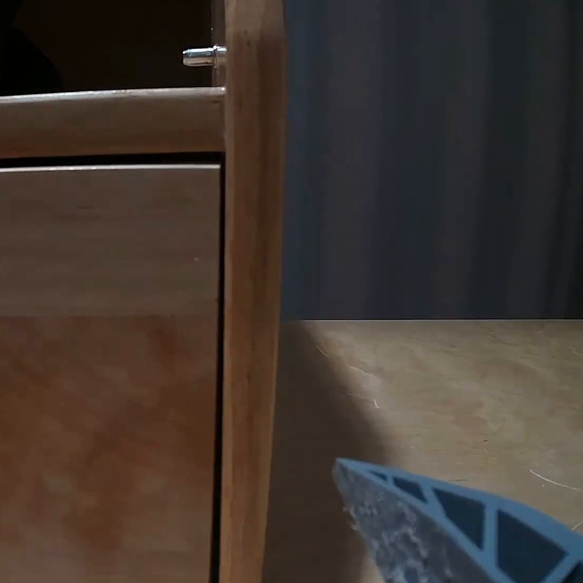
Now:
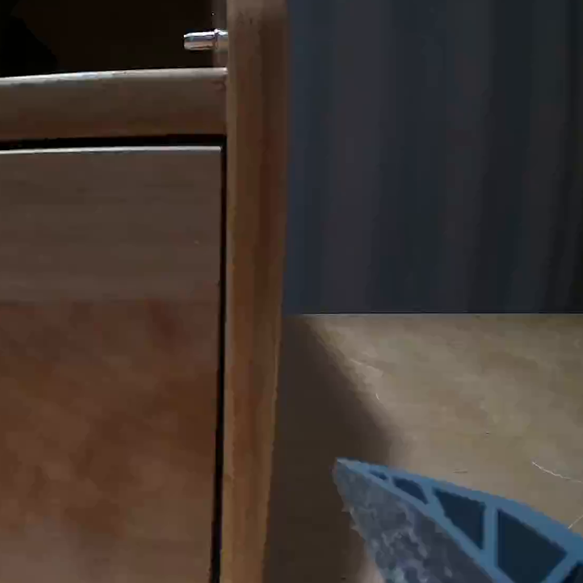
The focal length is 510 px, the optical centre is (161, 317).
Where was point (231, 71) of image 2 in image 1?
[229, 91]
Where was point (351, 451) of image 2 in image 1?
[350, 453]
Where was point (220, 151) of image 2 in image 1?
[219, 169]
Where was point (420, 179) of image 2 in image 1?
[418, 184]
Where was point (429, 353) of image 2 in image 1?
[427, 359]
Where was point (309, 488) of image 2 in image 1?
[308, 496]
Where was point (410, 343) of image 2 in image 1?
[409, 349]
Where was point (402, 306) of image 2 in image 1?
[400, 312]
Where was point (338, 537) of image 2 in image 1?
[336, 546]
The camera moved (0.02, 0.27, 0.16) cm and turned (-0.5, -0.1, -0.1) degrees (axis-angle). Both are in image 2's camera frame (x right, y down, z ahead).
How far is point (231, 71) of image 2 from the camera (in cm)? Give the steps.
Match in image 1: (229, 91)
Lens distortion: too large to triangulate
Depth by eye ≈ 11.1 cm
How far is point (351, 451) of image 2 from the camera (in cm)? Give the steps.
Match in image 1: (350, 453)
Lens distortion: small
With the camera's turn undone = (350, 453) rotated by (0.5, 0.1, 0.1) degrees = (350, 449)
Disparity in y = 449 − 451 = -2 px, too small to triangulate
Depth by eye ≈ 26.8 cm
